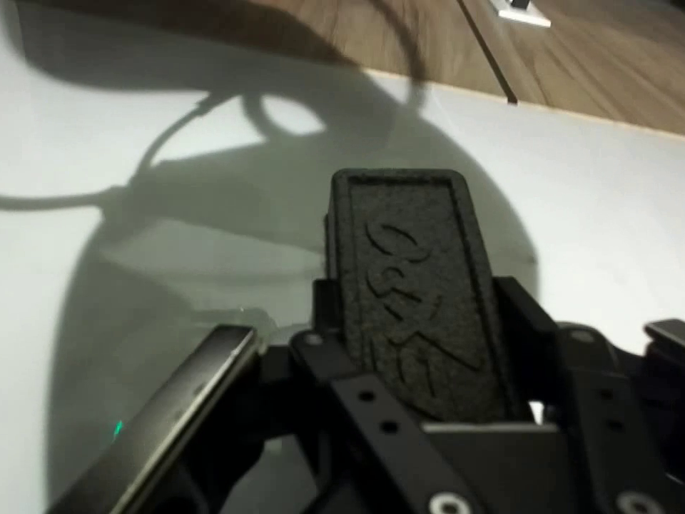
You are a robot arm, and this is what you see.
distance from camera to the spot at pixel (474,459): 0.09 m
measured depth of the duster at pixel (410,243): 0.17 m
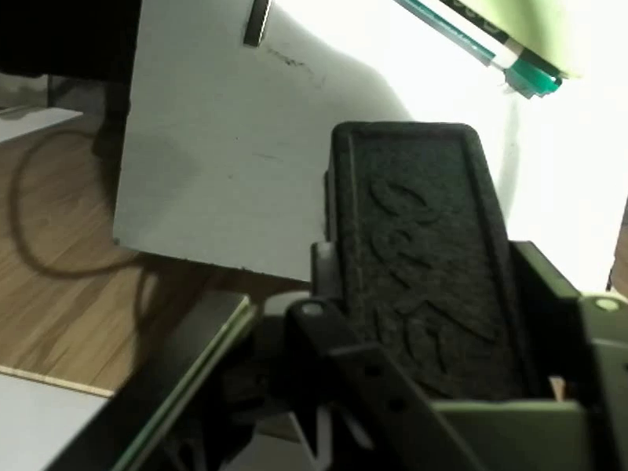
distance from camera to the green-capped marker at pixel (449,8): 0.30 m
measured depth of the spot at pixel (413,205): 0.16 m
